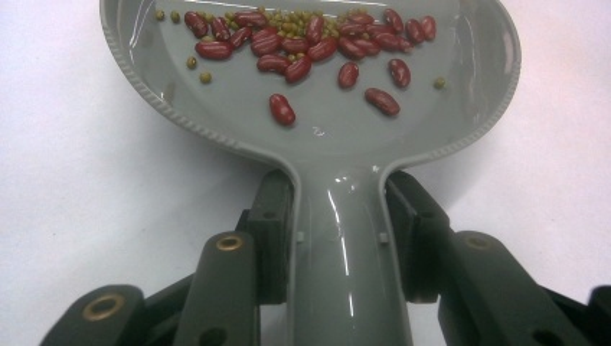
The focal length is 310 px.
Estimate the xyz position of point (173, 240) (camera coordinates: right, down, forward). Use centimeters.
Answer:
(-5.2, 2.6, 12.3)

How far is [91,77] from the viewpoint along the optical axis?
159 mm

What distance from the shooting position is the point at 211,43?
0.541ft

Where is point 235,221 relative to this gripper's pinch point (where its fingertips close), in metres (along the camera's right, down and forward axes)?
(-0.039, 0.013, 0.017)

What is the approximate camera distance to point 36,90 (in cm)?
15.1

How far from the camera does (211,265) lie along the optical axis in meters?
0.061

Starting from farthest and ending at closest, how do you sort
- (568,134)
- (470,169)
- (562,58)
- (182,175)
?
1. (562,58)
2. (568,134)
3. (470,169)
4. (182,175)

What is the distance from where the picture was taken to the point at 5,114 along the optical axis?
14.1cm

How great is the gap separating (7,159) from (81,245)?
0.054 meters

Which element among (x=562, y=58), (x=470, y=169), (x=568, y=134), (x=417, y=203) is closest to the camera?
(x=417, y=203)

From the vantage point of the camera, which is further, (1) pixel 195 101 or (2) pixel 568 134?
(2) pixel 568 134

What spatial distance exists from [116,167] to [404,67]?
151mm

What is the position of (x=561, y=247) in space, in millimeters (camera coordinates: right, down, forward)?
(119, 35, 145)

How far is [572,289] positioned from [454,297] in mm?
115

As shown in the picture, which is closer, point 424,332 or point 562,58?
point 424,332

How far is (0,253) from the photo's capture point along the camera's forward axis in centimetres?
11.2

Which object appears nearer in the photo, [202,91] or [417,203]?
[417,203]

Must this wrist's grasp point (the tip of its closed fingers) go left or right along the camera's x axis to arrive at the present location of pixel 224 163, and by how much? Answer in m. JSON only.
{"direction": "left", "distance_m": 0.046}

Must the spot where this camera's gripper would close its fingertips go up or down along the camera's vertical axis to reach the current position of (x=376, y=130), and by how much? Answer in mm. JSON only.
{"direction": "up", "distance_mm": 28}

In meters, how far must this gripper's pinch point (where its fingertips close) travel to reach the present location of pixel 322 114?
0.060

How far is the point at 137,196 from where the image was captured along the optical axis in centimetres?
13.0

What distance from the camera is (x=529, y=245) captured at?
0.470ft

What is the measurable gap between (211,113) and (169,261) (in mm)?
68

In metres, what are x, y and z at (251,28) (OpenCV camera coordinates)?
(-0.031, -0.083, 0.179)

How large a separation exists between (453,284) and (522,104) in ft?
0.598

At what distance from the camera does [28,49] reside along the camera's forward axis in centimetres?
16.4

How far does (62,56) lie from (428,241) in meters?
0.198
